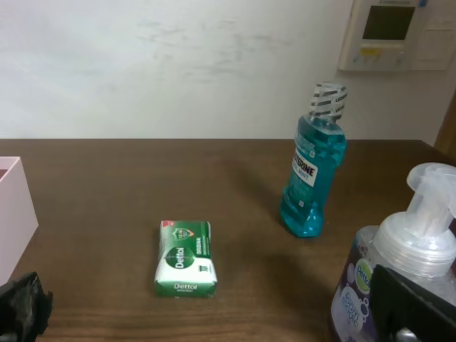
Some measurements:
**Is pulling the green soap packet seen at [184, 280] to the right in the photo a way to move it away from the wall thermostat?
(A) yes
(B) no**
B

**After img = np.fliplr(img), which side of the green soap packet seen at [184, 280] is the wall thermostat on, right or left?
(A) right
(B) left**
B

